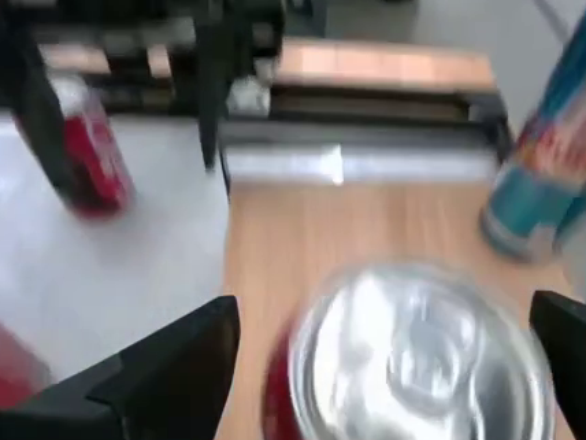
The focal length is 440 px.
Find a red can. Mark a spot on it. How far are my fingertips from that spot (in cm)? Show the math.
Where the fingertips would meet: pixel (387, 322), depth ~ 10.9 cm
Red can: pixel (89, 139), depth ~ 36.2 cm
Ahead = object depth - fingertip depth = 36.2 - 10.9 = 25.3 cm
Right of the fingertips ~ -22.0 cm
Down from the fingertips ~ -10.7 cm
Distance = sqrt(ahead**2 + right**2 + down**2) = sqrt(25.3**2 + (-22.0)**2 + (-10.7)**2) = 35.2 cm
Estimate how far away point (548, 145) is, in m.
0.20
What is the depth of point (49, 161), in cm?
36.7
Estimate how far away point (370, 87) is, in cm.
58.4
